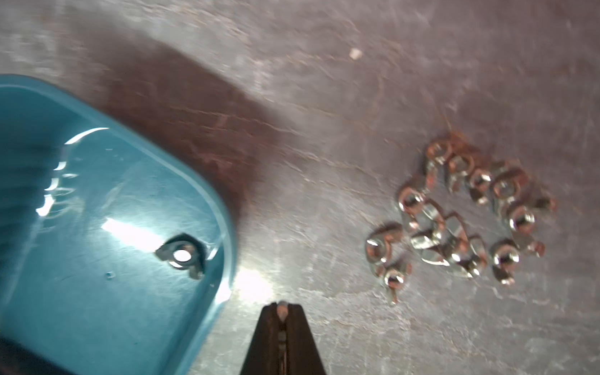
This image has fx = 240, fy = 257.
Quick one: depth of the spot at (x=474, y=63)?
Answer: Roughly 0.185 m.
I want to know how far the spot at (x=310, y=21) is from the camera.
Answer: 0.174 m or so.
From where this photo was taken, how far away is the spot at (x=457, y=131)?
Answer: The depth is 0.191 m.
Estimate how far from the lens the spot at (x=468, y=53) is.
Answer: Estimated at 0.184 m.
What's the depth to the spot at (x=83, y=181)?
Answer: It's about 0.172 m away.
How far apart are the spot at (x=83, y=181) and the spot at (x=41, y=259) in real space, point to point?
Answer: roughly 0.071 m
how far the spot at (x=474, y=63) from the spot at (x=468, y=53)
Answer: 0.008 m
